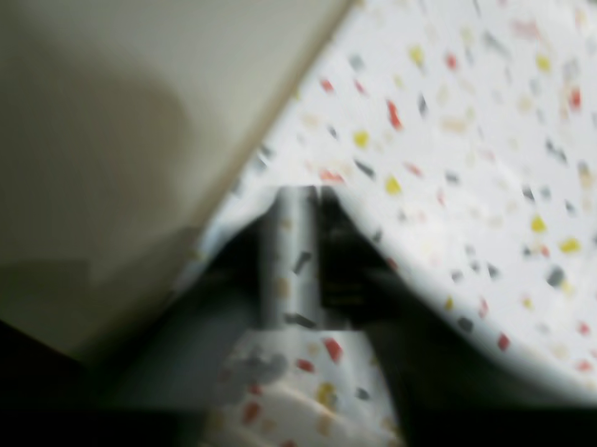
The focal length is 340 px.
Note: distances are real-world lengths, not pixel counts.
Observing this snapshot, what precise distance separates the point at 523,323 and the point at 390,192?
11.8 centimetres

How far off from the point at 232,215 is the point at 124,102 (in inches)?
3.74

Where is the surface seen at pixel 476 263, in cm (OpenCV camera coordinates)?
(11.3, 2.5, 21.1)

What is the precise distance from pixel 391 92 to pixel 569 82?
129 mm

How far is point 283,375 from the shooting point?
19.6 cm

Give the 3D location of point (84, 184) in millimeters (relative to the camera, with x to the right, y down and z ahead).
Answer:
(-123, -22, 197)

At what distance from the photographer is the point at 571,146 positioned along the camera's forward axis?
22.4cm

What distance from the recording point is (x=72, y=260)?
192mm

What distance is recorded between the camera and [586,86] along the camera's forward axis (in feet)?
0.76

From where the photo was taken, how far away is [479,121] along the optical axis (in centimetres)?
22.2

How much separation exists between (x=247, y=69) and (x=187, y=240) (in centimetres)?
11.1

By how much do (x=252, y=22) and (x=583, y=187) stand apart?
9.53 inches

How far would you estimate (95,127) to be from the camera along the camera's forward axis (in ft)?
0.66

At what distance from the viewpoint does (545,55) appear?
0.760 feet

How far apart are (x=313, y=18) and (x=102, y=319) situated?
22.4 centimetres

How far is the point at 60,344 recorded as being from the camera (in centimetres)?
18.7

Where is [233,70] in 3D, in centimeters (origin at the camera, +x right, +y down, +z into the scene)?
(-4.0, -9.5, 21.0)

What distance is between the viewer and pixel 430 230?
0.693ft
